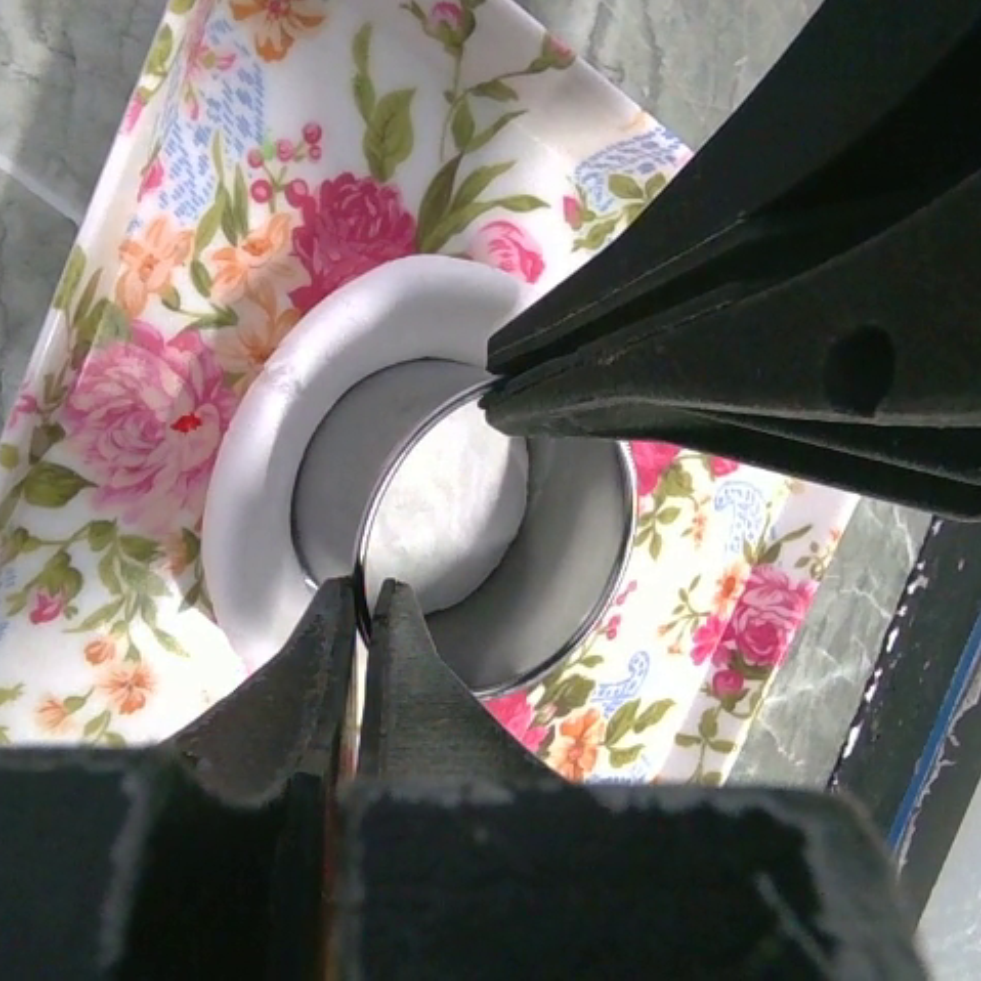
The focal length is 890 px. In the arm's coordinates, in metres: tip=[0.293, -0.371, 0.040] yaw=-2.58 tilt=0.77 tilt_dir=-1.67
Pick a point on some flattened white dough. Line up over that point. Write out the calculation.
Flattened white dough: pixel (250, 470)
Spot straight below the gripper: (299, 541)
Error right in the picture ≈ -0.016 m
Error up in the picture ≈ 0.022 m
Picture right, in the arm's axes = (cos(yaw), sin(yaw)) = (cos(-2.58), sin(-2.58)) = (-0.846, -0.533)
Picture up, in the arm's axes = (-sin(yaw), cos(yaw)) = (0.533, -0.846)
Move = error right * picture right + error up * picture up = -0.016 * (-0.846, -0.533) + 0.022 * (0.533, -0.846) = (0.025, -0.010) m
New position = tip + move = (0.293, -0.371) + (0.025, -0.010) = (0.318, -0.381) m
Distance to move = sqrt(0.025^2 + (-0.010)^2) = 0.027 m
Lined up already (within 0.02 m)? 0.027 >= 0.02, so no
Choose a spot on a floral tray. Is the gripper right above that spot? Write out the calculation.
Floral tray: pixel (138, 347)
Spot straight below the gripper: (299, 541)
Error right in the picture ≈ -0.029 m
Error up in the picture ≈ 0.041 m
Picture right, in the arm's axes = (cos(yaw), sin(yaw)) = (cos(-2.58), sin(-2.58)) = (-0.846, -0.533)
Picture up, in the arm's axes = (-sin(yaw), cos(yaw)) = (0.533, -0.846)
Move = error right * picture right + error up * picture up = -0.029 * (-0.846, -0.533) + 0.041 * (0.533, -0.846) = (0.046, -0.019) m
New position = tip + move = (0.293, -0.371) + (0.046, -0.019) = (0.339, -0.390) m
Distance to move = sqrt(0.046^2 + (-0.019)^2) = 0.050 m
Lined up (within 0.02 m)? 0.050 >= 0.02, so no
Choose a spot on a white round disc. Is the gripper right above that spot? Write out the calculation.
White round disc: pixel (445, 500)
Spot straight below the gripper: (299, 541)
Error right in the picture ≈ 0.026 m
Error up in the picture ≈ 0.009 m
Picture right, in the arm's axes = (cos(yaw), sin(yaw)) = (cos(-2.58), sin(-2.58)) = (-0.846, -0.533)
Picture up, in the arm's axes = (-sin(yaw), cos(yaw)) = (0.533, -0.846)
Move = error right * picture right + error up * picture up = 0.026 * (-0.846, -0.533) + 0.009 * (0.533, -0.846) = (-0.017, -0.021) m
New position = tip + move = (0.293, -0.371) + (-0.017, -0.021) = (0.276, -0.392) m
Distance to move = sqrt((-0.017)^2 + (-0.021)^2) = 0.027 m
Lined up (within 0.02 m)? 0.027 >= 0.02, so no
